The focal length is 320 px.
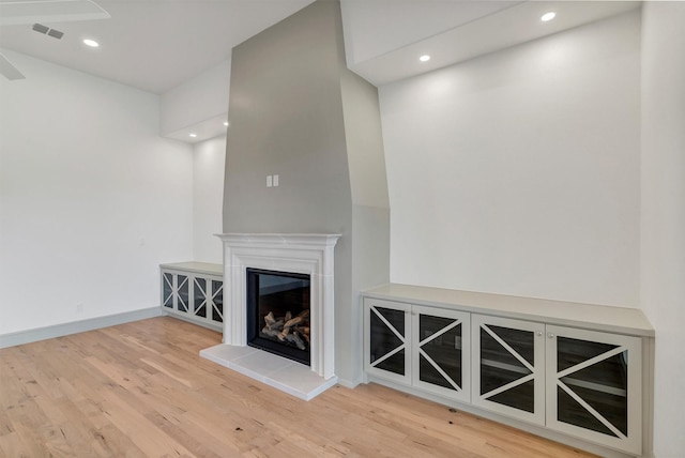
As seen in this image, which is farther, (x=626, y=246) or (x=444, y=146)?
(x=444, y=146)

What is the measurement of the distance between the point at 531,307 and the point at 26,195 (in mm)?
5434

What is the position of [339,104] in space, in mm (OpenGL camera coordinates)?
(-24, 1103, -2824)

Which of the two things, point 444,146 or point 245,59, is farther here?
point 245,59

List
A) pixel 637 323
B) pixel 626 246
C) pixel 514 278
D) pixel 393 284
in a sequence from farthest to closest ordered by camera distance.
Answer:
1. pixel 393 284
2. pixel 514 278
3. pixel 626 246
4. pixel 637 323

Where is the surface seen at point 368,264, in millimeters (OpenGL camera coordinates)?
(243, -333, -2963)

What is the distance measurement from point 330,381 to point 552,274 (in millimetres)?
2014

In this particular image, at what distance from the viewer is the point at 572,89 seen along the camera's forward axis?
239cm

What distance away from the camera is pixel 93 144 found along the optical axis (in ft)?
14.3

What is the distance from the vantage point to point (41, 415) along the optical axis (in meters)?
2.34

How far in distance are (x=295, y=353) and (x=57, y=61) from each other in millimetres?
4618

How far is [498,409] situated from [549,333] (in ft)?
2.17

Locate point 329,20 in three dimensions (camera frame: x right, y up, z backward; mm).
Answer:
(-121, 1879, -2881)

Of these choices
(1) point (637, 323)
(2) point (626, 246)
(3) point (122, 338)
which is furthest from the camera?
(3) point (122, 338)

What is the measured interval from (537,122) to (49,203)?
543 centimetres

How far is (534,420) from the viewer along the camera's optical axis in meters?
2.08

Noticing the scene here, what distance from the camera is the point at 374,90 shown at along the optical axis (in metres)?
3.27

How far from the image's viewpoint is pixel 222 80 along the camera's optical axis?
411 centimetres

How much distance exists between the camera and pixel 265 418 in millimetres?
2311

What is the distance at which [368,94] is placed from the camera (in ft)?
10.4

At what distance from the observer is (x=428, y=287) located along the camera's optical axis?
9.97ft

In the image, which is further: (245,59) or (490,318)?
(245,59)

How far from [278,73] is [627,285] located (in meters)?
3.45
